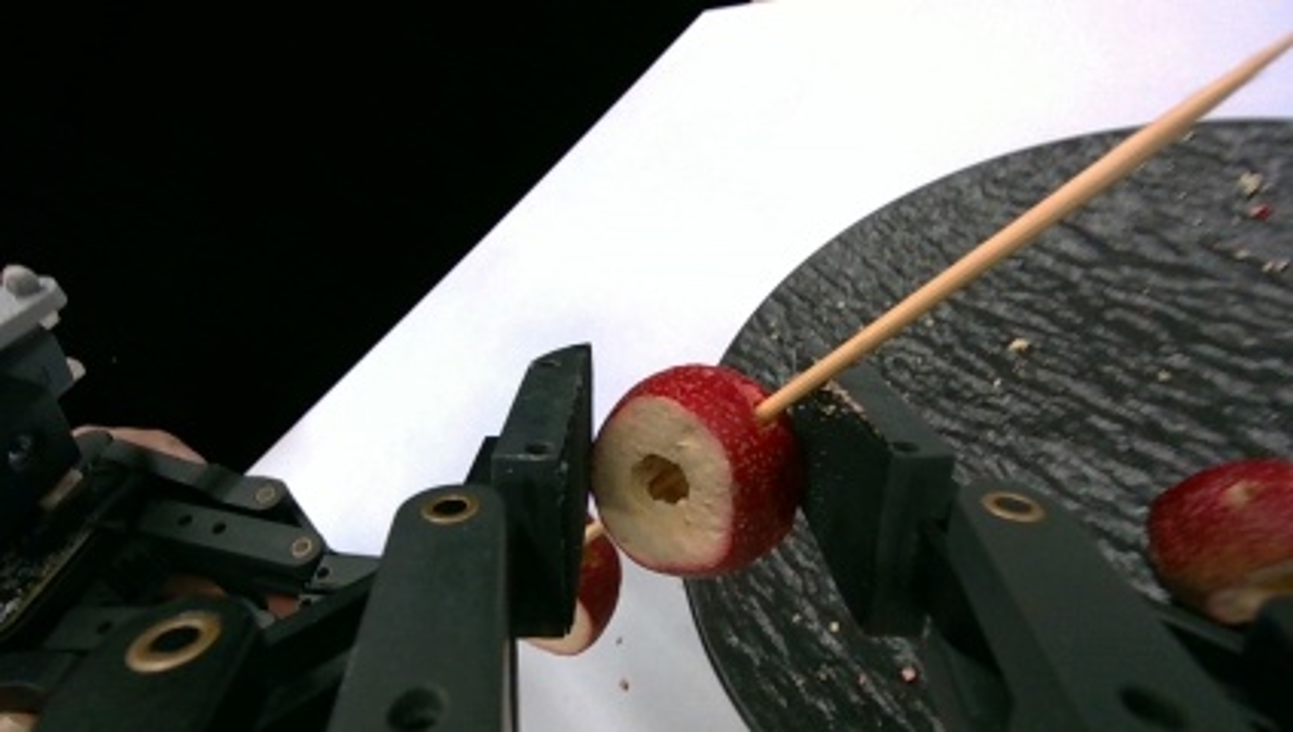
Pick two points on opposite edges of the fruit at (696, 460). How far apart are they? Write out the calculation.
True span ≈ 3.0 cm
Edge pixels: (696, 364), (696, 577)
Span in the image = 577 − 364 = 213 px
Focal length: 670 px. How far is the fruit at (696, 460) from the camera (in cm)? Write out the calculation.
Distance = focal length × true span / span in the image = 670 × 3.0 / 213 = 9.4 cm
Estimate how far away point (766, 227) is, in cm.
30.8
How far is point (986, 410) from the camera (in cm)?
18.2
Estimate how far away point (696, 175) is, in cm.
37.4
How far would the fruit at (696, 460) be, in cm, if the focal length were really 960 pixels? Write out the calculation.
Distance = focal length × true span / span in the image = 960 × 3.0 / 213 = 13.5 cm
